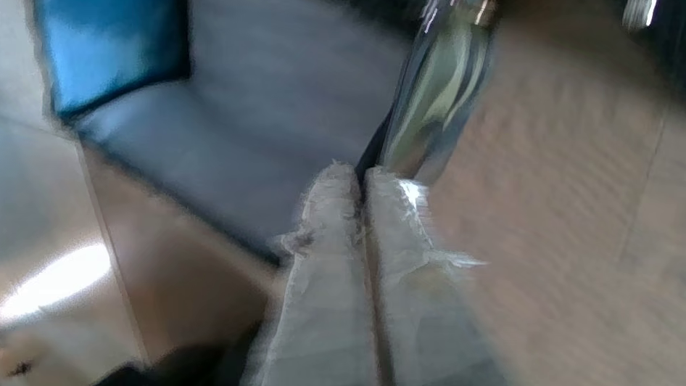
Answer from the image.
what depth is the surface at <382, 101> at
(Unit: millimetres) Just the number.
397

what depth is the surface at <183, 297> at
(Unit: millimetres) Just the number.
742

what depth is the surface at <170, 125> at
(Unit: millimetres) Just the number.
418

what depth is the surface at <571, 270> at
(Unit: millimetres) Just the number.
377

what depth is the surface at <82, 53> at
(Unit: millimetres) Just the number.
384

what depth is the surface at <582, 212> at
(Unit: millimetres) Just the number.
355

